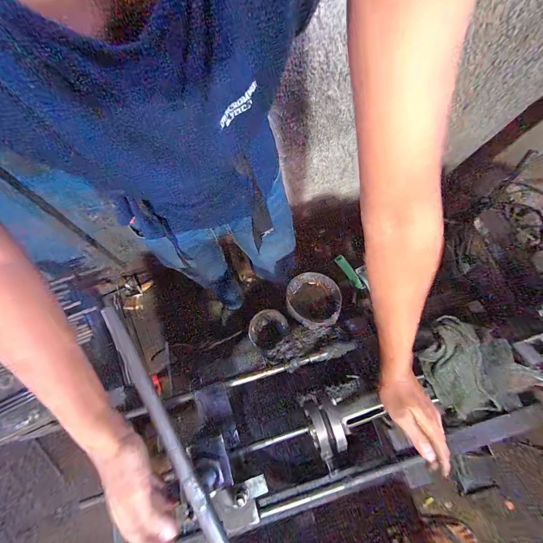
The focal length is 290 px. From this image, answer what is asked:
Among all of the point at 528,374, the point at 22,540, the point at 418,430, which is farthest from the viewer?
the point at 22,540

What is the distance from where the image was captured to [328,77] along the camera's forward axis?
2.519 feet

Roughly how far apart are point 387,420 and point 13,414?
41.04 inches

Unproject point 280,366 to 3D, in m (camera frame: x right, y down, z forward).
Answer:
(0.018, 0.182, 0.544)

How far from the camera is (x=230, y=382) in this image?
0.54 meters

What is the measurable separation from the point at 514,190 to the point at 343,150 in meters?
1.01

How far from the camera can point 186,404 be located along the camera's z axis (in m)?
0.50

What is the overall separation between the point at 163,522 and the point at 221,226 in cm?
46.0

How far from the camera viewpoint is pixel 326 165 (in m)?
1.10

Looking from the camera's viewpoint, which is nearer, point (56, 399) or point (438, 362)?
point (56, 399)

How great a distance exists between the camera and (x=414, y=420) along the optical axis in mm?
386

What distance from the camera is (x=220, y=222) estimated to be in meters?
0.58

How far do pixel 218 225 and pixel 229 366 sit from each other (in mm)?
284

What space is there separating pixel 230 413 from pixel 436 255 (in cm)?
42.0

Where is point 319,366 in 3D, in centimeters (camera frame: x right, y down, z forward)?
(8.9, 17.7, 52.9)

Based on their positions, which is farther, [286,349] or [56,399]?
[286,349]

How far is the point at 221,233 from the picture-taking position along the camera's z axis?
60.3 cm

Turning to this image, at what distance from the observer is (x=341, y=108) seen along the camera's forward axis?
86.3cm

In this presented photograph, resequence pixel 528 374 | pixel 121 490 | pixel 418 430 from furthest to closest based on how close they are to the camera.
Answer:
pixel 528 374, pixel 418 430, pixel 121 490

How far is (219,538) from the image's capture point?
29.9cm

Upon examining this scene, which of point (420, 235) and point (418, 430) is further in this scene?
point (418, 430)

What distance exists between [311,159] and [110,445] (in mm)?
999

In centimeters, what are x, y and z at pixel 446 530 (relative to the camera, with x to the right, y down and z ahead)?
(59.6, 88.3, 97.1)
